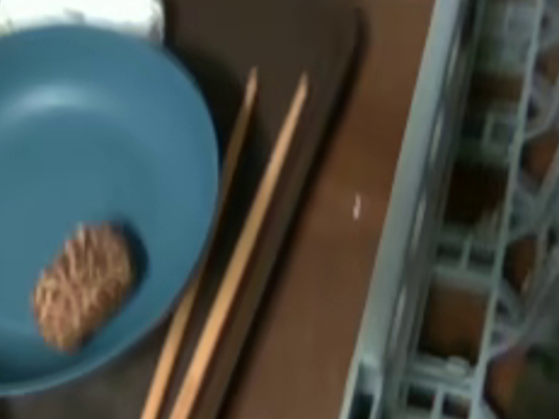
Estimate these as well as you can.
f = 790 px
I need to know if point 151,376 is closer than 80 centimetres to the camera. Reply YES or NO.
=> YES
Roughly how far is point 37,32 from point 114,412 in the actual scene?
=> about 20.6 centimetres
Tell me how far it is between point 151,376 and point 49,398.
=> about 5.2 centimetres
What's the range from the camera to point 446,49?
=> about 32.5 centimetres
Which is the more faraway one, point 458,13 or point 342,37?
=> point 342,37
